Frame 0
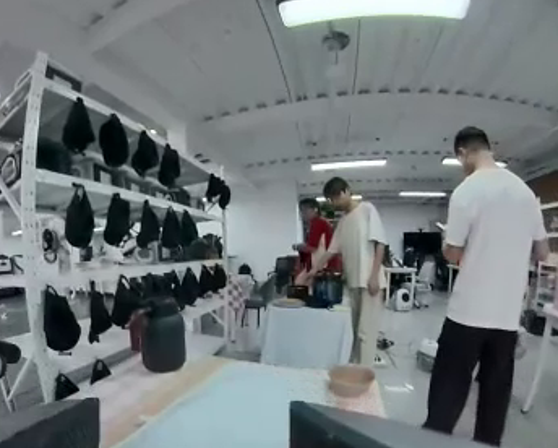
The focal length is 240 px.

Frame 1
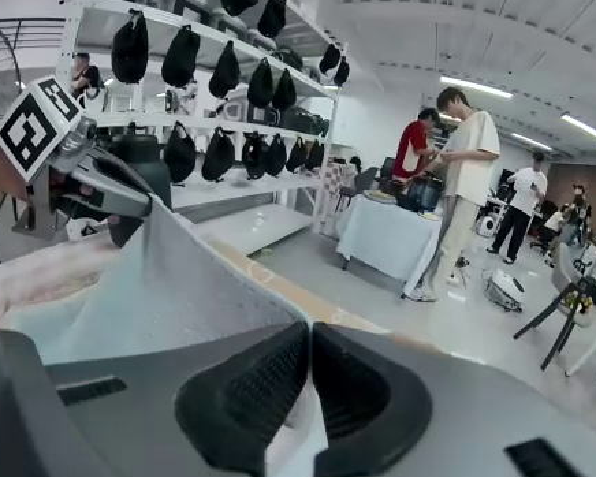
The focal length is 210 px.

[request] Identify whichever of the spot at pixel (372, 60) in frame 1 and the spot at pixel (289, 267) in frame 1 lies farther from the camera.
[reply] spot at pixel (372, 60) in frame 1
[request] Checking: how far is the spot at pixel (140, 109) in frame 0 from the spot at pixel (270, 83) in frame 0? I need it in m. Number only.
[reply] 1.45
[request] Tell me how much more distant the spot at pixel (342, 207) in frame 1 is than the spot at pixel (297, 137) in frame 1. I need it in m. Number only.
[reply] 1.83
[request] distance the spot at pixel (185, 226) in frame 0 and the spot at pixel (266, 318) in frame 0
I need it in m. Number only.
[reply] 0.97
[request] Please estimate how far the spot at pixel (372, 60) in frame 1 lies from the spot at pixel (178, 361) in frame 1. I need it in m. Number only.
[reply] 4.98
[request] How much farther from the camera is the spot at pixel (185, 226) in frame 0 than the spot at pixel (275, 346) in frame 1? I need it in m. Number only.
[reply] 1.57
